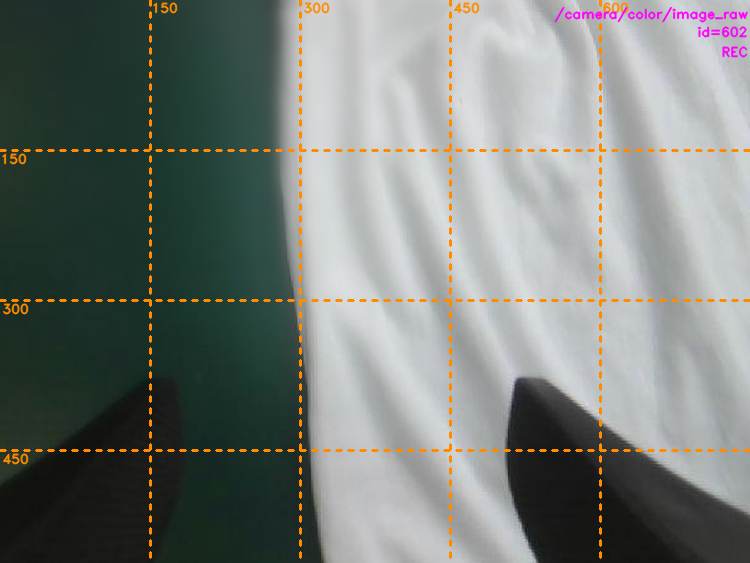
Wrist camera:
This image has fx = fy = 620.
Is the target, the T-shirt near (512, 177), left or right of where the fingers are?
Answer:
right
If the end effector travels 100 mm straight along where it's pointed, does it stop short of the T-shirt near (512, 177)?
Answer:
yep
